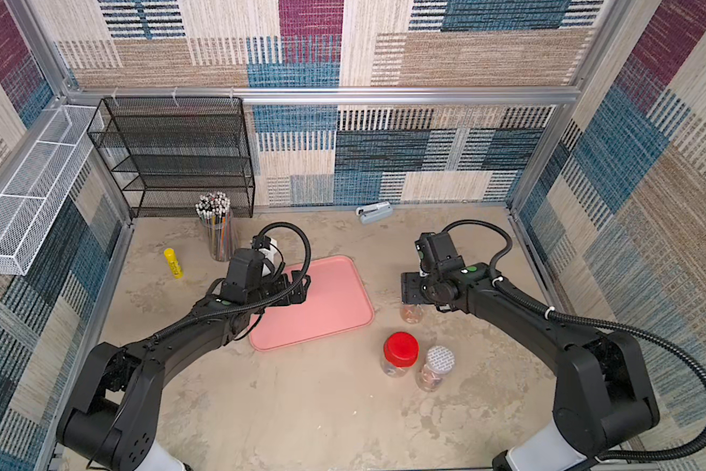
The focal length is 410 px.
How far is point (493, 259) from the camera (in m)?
0.673
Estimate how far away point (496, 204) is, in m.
1.252
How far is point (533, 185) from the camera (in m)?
1.181
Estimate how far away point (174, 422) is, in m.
0.851
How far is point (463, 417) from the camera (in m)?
0.854
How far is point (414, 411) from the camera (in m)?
0.859
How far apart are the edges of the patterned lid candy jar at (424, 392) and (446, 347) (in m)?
0.137
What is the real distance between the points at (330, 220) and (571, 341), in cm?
78.8
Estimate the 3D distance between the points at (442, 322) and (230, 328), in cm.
56.3
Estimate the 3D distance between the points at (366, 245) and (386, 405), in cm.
44.1
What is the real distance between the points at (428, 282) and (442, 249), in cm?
8.5
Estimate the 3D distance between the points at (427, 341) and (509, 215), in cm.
54.4
